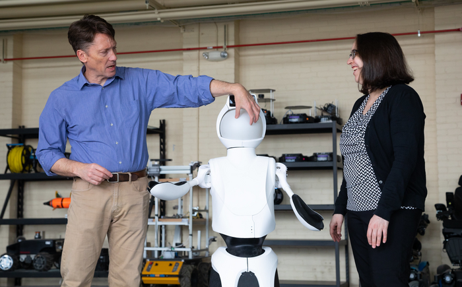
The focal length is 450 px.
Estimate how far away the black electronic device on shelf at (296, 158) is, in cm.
490.2
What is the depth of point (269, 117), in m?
5.035
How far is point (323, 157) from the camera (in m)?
4.816
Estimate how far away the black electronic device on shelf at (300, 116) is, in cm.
493.0
